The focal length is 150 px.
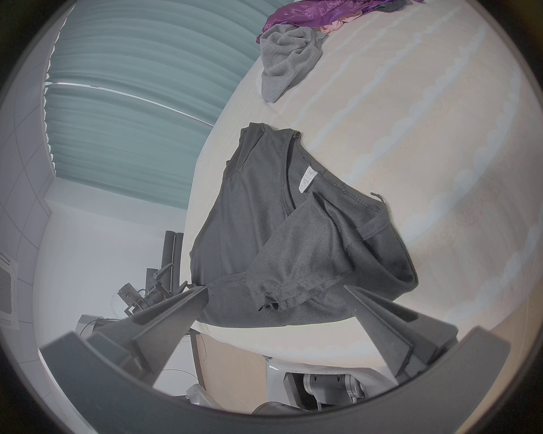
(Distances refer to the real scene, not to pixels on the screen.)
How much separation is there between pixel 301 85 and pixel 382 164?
0.845 ft

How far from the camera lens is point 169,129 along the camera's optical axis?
4.171 feet

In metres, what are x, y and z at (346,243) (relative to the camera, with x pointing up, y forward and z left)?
(-0.023, 0.117, -0.065)

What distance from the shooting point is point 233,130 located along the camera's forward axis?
0.523 meters

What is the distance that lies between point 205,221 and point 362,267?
1.765ft

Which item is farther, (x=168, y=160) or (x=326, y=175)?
(x=168, y=160)

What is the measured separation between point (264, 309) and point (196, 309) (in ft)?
0.419

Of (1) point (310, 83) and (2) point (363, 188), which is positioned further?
(1) point (310, 83)

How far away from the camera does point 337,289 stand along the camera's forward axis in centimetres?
11.4

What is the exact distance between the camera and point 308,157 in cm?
17.4

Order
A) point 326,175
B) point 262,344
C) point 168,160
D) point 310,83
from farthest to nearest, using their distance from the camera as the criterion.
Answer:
point 168,160, point 310,83, point 262,344, point 326,175

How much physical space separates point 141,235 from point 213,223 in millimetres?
2389

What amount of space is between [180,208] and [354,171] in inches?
114.12

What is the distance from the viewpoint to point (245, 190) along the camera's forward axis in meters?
0.294

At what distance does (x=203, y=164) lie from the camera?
93.2cm

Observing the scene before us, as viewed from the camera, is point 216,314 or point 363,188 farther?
point 216,314

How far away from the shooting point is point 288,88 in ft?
0.896

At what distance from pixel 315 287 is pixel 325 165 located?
0.136m

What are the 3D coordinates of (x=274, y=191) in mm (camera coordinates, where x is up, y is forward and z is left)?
(40, 224, -5)

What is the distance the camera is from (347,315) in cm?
10.2

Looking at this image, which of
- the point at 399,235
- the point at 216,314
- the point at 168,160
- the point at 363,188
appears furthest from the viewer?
the point at 168,160

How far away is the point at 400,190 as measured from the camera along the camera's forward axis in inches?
3.91

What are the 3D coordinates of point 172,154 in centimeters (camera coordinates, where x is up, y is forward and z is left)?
(78.5, 153.4, 123.6)
